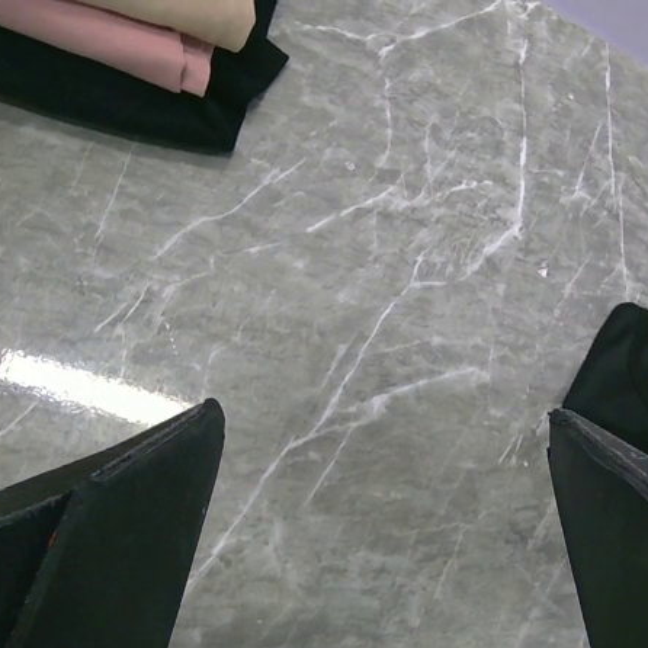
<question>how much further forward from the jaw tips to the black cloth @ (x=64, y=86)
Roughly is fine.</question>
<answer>24 centimeters.</answer>
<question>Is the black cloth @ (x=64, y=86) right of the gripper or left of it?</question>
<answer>Left.</answer>
